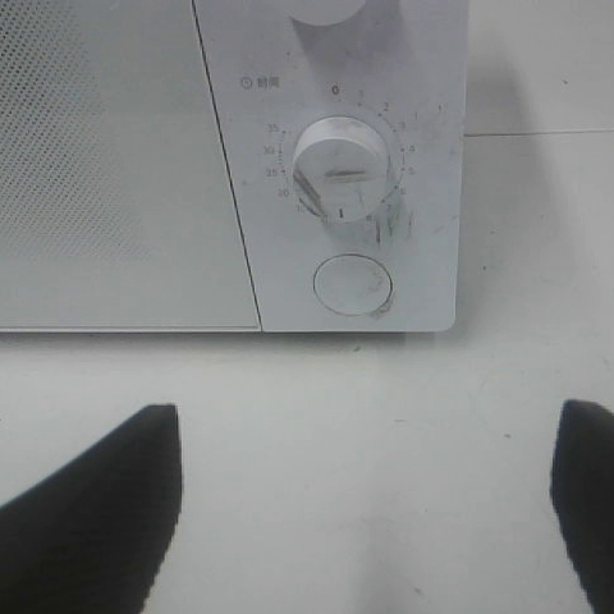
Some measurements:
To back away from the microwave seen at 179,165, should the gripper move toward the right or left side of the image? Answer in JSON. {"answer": "right"}
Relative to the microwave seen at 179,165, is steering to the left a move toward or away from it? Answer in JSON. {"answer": "toward"}
